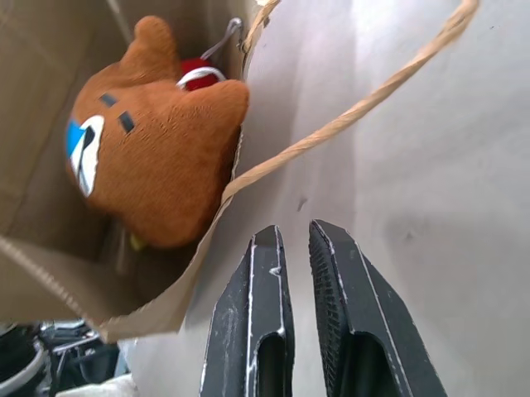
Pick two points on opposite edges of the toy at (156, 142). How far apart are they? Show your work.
Physical span ≈ 7.4 cm
Edges: (103, 211), (198, 89)
Span in the image = √((198 - 103)² + (211 - 89)²) = 155 px
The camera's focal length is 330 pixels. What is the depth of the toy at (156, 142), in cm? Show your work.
Distance from the camera = focal length · physical span / span in the image = 330 · 7.4 / 155 = 15.8 cm
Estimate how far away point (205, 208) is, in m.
0.157
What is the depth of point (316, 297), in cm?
7.8
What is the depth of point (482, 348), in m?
0.087
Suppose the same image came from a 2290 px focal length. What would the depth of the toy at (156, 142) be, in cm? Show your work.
Distance from the camera = focal length · physical span / span in the image = 2290 · 7.4 / 155 = 109.3 cm
